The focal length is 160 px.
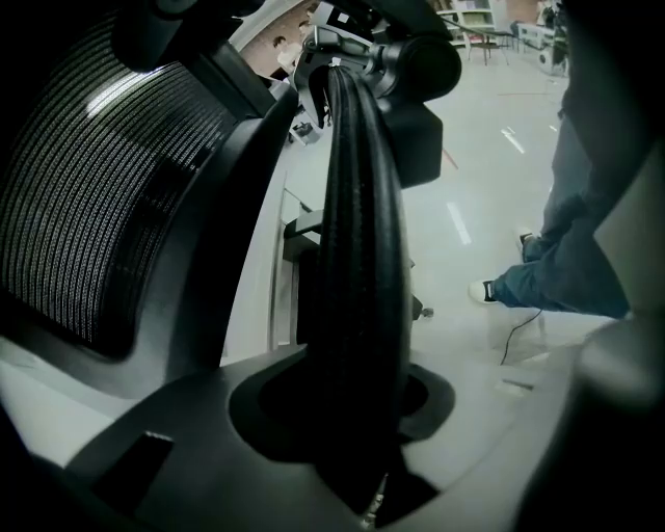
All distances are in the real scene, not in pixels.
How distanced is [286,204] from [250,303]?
20.59 inches

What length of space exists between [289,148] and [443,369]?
3721 mm

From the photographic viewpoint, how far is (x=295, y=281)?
1.070m

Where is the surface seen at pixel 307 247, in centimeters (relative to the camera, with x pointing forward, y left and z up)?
(98.5, 17.5, 11.6)

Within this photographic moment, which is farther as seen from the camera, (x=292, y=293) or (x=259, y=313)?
(x=292, y=293)

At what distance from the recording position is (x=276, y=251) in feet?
2.138

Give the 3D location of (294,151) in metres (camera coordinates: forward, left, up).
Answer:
(2.378, 0.709, 2.040)

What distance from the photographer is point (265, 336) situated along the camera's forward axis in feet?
1.672

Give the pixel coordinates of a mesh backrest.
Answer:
[94, 207]

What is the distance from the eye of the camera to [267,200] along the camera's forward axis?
2.390 ft

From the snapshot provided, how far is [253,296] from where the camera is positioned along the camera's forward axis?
1.722 ft

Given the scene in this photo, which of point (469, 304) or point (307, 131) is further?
point (307, 131)

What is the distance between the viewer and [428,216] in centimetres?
97.0

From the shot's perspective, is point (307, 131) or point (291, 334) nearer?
point (291, 334)

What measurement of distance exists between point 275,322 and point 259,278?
7.01 inches

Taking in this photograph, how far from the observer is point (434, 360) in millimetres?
720

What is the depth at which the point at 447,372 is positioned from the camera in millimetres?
658

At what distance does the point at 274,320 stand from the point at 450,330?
35.82 inches
